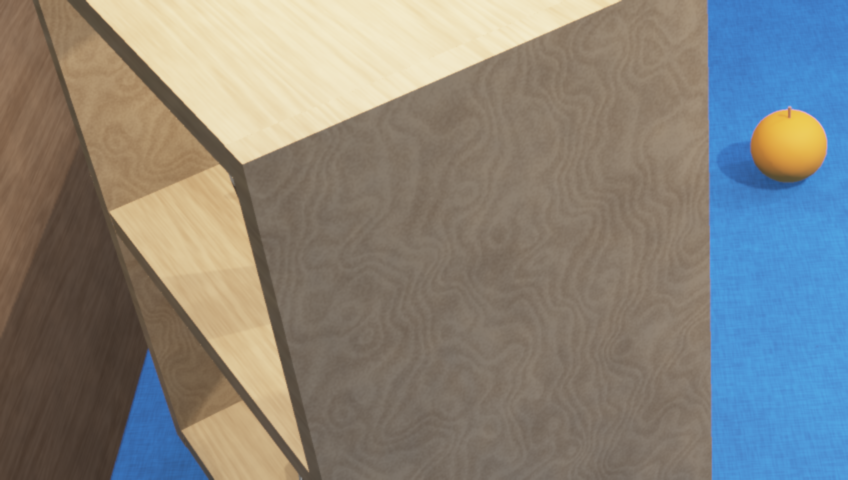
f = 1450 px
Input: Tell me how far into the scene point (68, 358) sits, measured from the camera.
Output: 161 centimetres.
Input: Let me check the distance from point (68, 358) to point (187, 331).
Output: 64 centimetres.
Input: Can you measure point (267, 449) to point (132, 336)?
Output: 85 centimetres.
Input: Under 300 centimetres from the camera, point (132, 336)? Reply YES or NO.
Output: YES.
